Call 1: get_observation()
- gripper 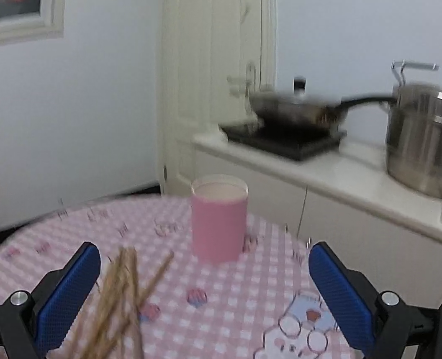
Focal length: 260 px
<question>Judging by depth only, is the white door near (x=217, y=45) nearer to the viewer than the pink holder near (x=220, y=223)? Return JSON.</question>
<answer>{"estimate": false}</answer>
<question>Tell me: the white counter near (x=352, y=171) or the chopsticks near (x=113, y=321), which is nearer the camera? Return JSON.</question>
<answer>{"estimate": "chopsticks"}</answer>
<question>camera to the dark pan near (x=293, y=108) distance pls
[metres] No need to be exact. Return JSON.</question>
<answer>{"estimate_m": 0.63}</answer>
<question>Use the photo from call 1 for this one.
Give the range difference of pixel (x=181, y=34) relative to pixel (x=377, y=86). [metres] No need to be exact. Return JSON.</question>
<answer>{"estimate_m": 0.65}</answer>
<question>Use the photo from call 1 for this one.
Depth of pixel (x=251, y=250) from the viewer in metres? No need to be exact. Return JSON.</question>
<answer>{"estimate_m": 0.41}</answer>
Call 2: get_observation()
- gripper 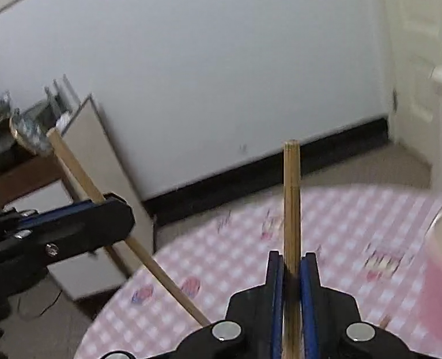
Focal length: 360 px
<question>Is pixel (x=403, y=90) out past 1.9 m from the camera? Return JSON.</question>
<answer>{"estimate": false}</answer>
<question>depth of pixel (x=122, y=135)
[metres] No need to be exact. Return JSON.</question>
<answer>{"estimate_m": 1.64}</answer>
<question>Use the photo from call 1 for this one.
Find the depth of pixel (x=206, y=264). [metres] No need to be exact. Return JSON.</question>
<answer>{"estimate_m": 0.37}</answer>
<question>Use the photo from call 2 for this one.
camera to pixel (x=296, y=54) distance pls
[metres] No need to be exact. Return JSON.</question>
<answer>{"estimate_m": 1.54}</answer>
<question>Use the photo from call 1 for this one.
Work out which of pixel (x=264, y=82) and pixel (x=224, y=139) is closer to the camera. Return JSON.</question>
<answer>{"estimate": "pixel (x=224, y=139)"}</answer>
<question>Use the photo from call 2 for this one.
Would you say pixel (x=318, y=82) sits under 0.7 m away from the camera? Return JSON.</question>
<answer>{"estimate": false}</answer>
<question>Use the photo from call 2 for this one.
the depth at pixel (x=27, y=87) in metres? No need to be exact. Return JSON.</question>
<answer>{"estimate_m": 1.46}</answer>
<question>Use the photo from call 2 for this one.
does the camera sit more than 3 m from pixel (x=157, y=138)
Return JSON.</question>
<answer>{"estimate": false}</answer>
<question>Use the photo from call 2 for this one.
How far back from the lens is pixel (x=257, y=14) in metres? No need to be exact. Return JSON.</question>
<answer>{"estimate_m": 1.43}</answer>
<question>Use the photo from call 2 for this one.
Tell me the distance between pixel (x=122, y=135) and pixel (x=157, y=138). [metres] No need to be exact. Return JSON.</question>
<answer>{"estimate_m": 0.17}</answer>
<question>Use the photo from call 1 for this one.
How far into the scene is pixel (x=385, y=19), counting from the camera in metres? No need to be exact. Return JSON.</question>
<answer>{"estimate_m": 0.63}</answer>
